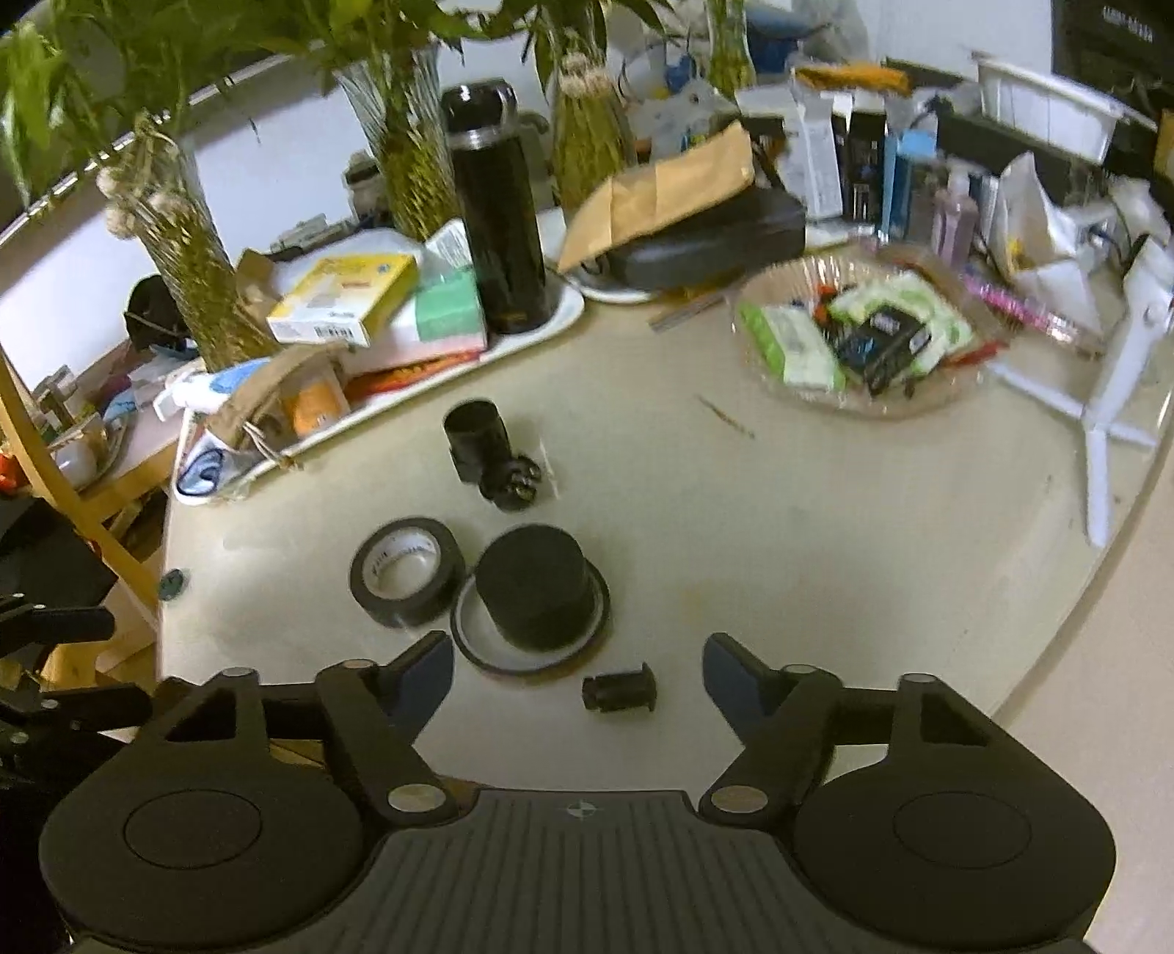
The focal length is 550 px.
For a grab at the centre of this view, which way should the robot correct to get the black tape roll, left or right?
Left.

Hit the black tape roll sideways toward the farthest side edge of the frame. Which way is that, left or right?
Right.

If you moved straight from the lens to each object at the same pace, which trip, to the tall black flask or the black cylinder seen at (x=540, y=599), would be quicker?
The black cylinder.

